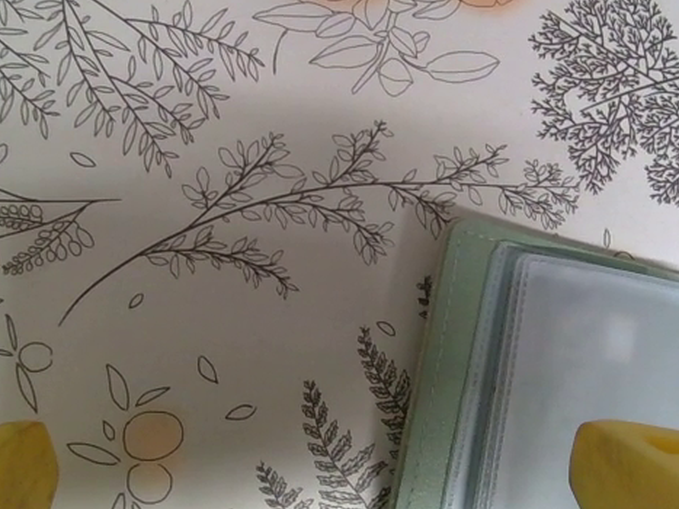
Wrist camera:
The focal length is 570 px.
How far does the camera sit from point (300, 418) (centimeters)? 13.2 centimeters, roughly.
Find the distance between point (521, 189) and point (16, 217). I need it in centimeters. It's about 12.1 centimeters.
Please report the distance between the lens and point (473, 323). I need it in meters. About 0.133 meters.
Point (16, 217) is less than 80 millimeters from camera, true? no
